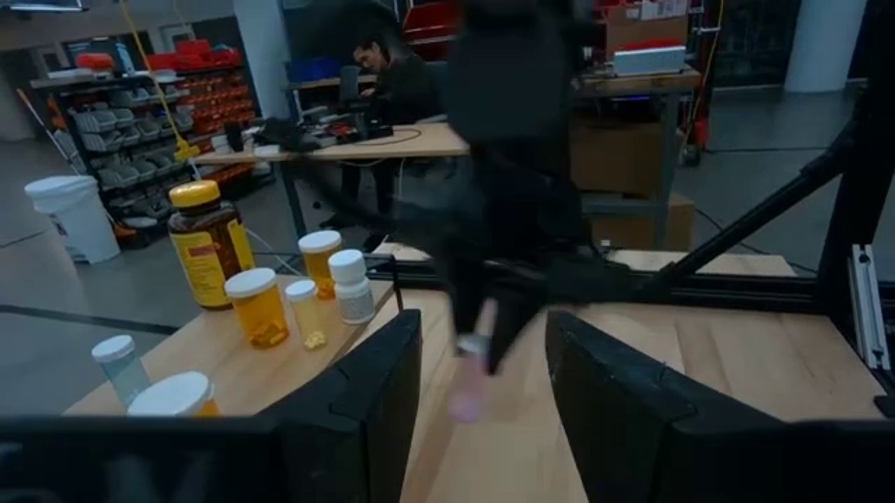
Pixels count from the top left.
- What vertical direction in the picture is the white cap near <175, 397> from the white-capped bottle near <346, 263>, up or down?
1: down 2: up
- 1: down
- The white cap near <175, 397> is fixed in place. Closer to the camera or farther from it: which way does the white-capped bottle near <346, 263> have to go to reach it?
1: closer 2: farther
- 1: closer
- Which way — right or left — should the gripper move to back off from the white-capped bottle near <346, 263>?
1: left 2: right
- 2: right
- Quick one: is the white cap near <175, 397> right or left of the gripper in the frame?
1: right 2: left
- 2: left
